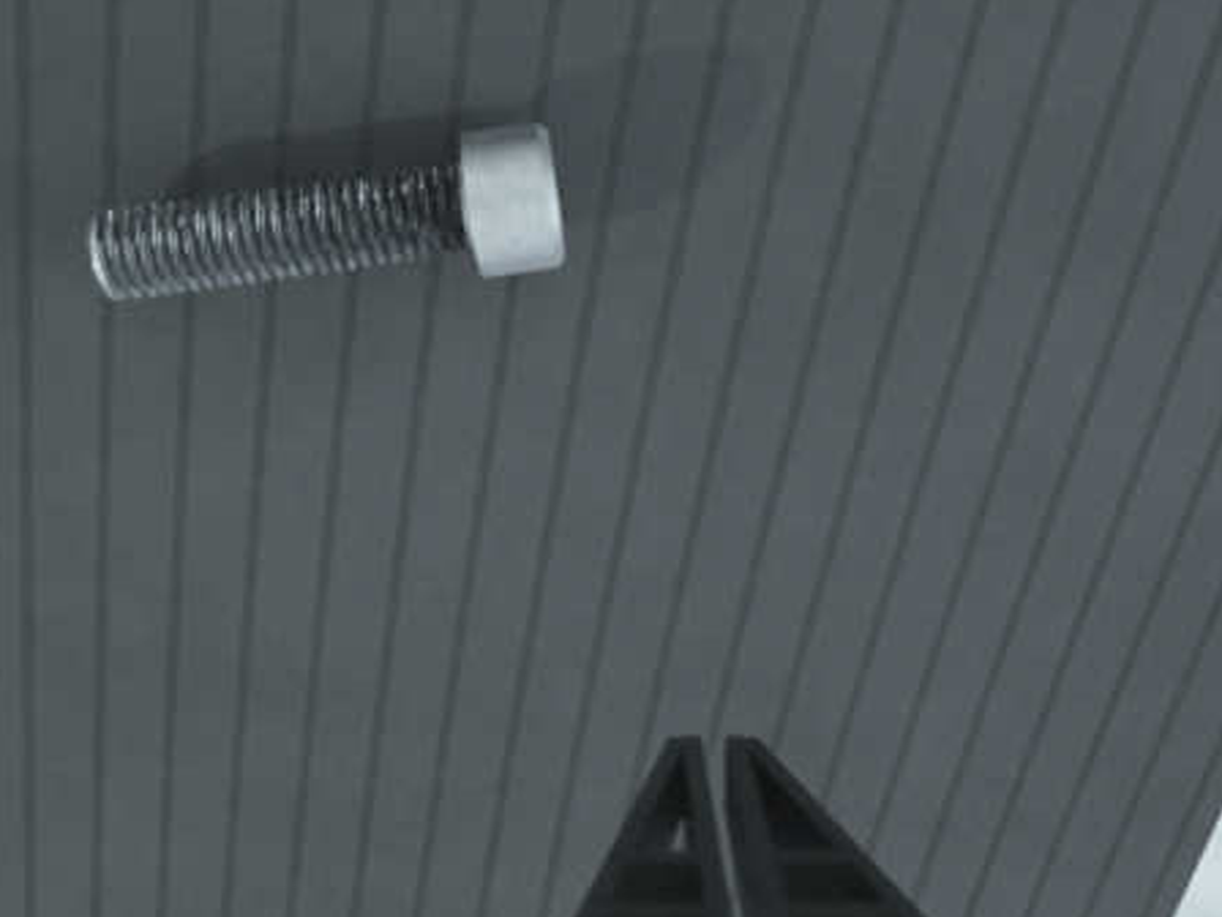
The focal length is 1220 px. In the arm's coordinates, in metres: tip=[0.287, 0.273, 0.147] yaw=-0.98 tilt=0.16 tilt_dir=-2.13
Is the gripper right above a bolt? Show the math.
Bolt: at (345, 222)
Spot straight below the gripper: (616, 368)
Gap right in the image: about -0.048 m
Gap up in the image: about 0.034 m
Image right, in the arm's axes = (cos(yaw), sin(yaw)) = (cos(-0.98), sin(-0.98)) = (0.557, -0.830)
Image up, in the arm's axes = (-sin(yaw), cos(yaw)) = (0.830, 0.557)
Move = gap right * image right + gap up * image up = -0.048 * (0.557, -0.830) + 0.034 * (0.830, 0.557) = (0.001, 0.059) m
Target = tip + move = (0.287, 0.273) + (0.001, 0.059) = (0.288, 0.332) m
Length of the move = sqrt(0.001^2 + 0.059^2) = 0.059 m
Lined up (within 0.02 m)? 0.059 >= 0.02, so no
